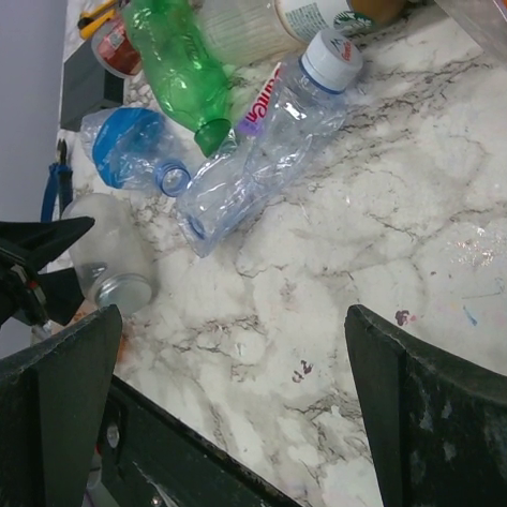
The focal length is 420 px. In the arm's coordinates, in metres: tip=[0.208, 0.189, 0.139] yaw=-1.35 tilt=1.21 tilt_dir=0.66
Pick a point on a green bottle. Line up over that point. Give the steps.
Green bottle: pixel (188, 80)
Spot straight below the gripper: (409, 314)
Error right in the picture ≈ -0.140 m
Error up in the picture ≈ 0.183 m
Picture right, in the arm's axes = (cos(yaw), sin(yaw)) = (cos(-1.35), sin(-1.35)) = (0.219, -0.976)
Picture up, in the arm's axes = (-sin(yaw), cos(yaw)) = (0.976, 0.219)
Move = error right × picture right + error up × picture up = -0.140 × (0.219, -0.976) + 0.183 × (0.976, 0.219) = (0.148, 0.177) m
Goal = tip + move = (0.208, 0.189) + (0.148, 0.177) = (0.356, 0.366) m
Distance to move = √(0.148² + 0.177²) = 0.231 m
Lined up to begin with (within 0.02 m)? 0.231 ≥ 0.02, so no
